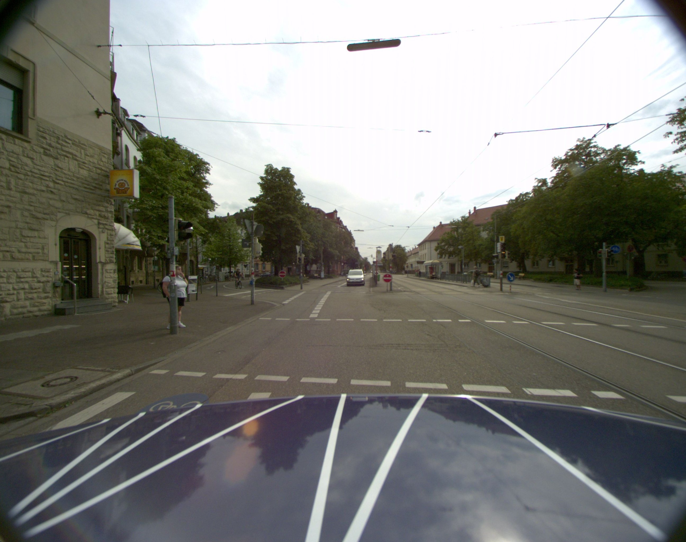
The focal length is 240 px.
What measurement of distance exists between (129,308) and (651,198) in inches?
1382

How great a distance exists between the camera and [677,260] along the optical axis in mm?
32616

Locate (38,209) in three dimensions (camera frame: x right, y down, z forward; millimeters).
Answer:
(-8963, -1886, 7058)

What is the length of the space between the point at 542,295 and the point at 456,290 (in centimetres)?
528

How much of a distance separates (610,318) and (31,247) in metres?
17.7

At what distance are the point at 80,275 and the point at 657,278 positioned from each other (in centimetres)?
5528

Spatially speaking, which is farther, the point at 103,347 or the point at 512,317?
the point at 512,317

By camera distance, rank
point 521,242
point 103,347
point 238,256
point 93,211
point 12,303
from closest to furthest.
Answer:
point 103,347, point 12,303, point 93,211, point 521,242, point 238,256

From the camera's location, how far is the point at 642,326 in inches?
263

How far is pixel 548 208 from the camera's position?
21.8 m

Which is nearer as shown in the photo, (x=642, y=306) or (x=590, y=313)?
(x=590, y=313)

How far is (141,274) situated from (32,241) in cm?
2438

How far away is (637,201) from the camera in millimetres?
17775

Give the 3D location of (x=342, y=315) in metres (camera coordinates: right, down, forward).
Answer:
(-0.06, 1.58, 9.17)

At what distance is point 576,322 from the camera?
287 inches

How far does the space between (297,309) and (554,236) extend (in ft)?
87.1

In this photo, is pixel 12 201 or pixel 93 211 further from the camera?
pixel 93 211

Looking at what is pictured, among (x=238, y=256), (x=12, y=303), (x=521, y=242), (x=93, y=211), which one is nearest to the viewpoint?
(x=12, y=303)

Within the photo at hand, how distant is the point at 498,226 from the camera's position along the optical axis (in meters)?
40.1

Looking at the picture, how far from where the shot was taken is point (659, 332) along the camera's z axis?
606 centimetres

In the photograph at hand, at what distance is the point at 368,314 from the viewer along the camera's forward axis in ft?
29.7

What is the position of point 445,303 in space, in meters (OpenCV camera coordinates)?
(4.85, 1.43, 11.58)

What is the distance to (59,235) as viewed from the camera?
7.55 m
